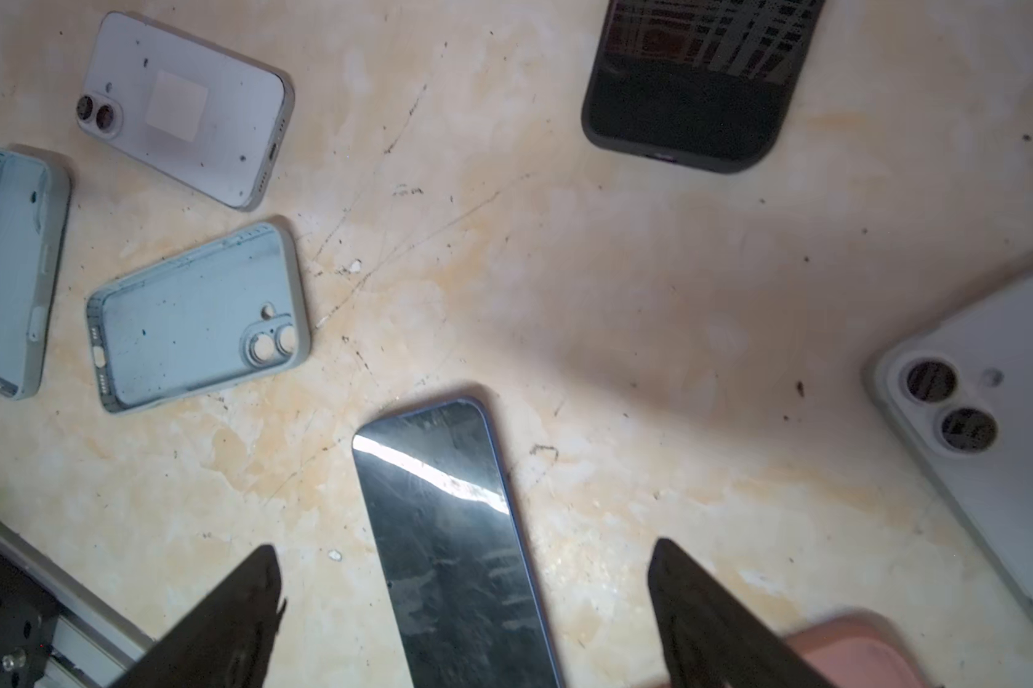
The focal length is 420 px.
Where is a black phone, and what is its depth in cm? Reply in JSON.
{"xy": [705, 40], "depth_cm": 15.9}
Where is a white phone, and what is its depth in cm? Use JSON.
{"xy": [175, 101], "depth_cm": 23.7}
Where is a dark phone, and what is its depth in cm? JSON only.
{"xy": [425, 455], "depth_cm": 19.3}
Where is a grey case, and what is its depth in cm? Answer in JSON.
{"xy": [23, 199], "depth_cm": 27.1}
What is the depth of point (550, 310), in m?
0.187
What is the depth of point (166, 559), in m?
0.250
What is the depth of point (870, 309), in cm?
15.5
